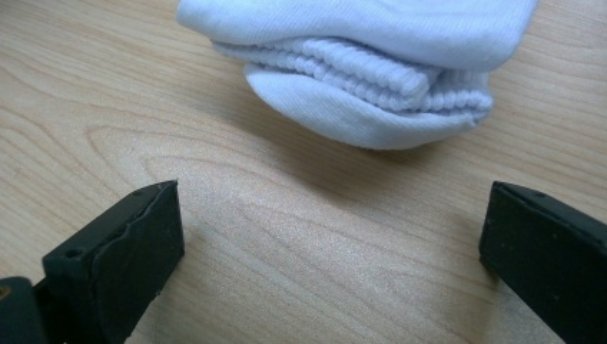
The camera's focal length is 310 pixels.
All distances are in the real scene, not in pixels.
measured distance the point at (334, 16) to the point at (517, 141): 3.2 inches
the point at (116, 242) vs the point at (599, 136) closest: The point at (116, 242)
farther item, the point at (219, 241) vs the point at (537, 209): The point at (219, 241)
line length the point at (375, 85) to the point at (116, 242): 2.7 inches
